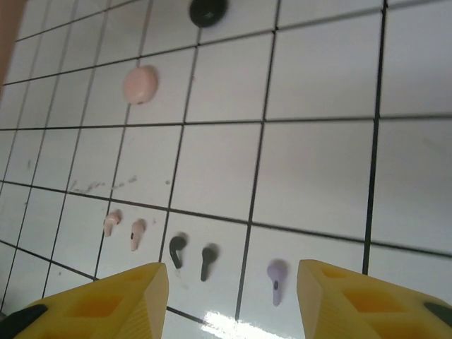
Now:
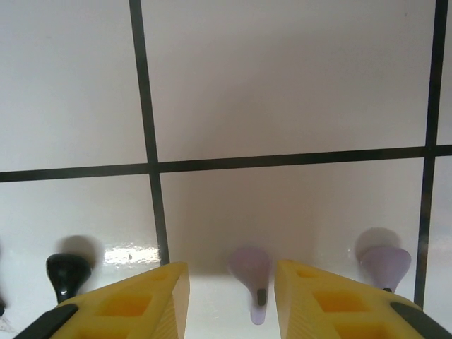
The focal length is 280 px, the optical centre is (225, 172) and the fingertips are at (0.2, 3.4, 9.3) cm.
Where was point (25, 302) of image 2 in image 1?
[191, 265]
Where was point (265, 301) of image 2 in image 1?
[278, 287]
